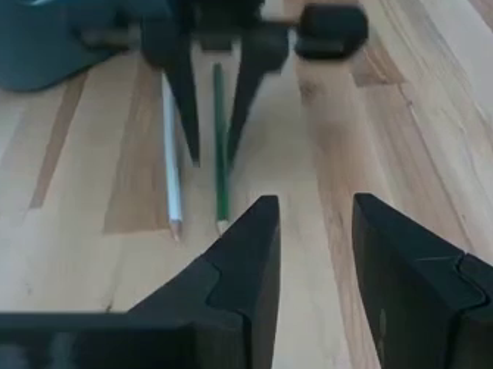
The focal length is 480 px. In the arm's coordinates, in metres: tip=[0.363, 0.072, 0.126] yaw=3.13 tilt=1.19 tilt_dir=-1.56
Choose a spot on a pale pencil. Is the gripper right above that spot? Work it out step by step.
Pale pencil: pixel (169, 149)
Where the gripper would land: below the picture
Offset right in the picture ≈ -0.089 m
Offset up in the picture ≈ 0.169 m
Picture right, in the arm's axes = (cos(yaw), sin(yaw)) = (cos(3.13), sin(3.13)) = (-1.000, 0.012)
Picture up, in the arm's axes = (-sin(yaw), cos(yaw)) = (-0.012, -1.000)
Move = offset right * picture right + offset up * picture up = -0.089 * (-1.000, 0.012) + 0.169 * (-0.012, -1.000) = (0.087, -0.170) m
Target = tip + move = (0.363, 0.072) + (0.087, -0.170) = (0.450, -0.098) m
Distance to move = sqrt(0.087^2 + (-0.170)^2) = 0.191 m
Lined up (within 0.02 m)? 0.191 >= 0.02, so no
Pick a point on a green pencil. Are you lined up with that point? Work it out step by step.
Green pencil: pixel (218, 158)
Where the gripper would land: below the picture
Offset right in the picture ≈ -0.055 m
Offset up in the picture ≈ 0.159 m
Picture right, in the arm's axes = (cos(yaw), sin(yaw)) = (cos(3.13), sin(3.13)) = (-1.000, 0.012)
Picture up, in the arm's axes = (-sin(yaw), cos(yaw)) = (-0.012, -1.000)
Move = offset right * picture right + offset up * picture up = -0.055 * (-1.000, 0.012) + 0.159 * (-0.012, -1.000) = (0.053, -0.160) m
Target = tip + move = (0.363, 0.072) + (0.053, -0.160) = (0.416, -0.088) m
Distance to move = sqrt(0.053^2 + (-0.160)^2) = 0.169 m
Lined up (within 0.02 m)? 0.169 >= 0.02, so no
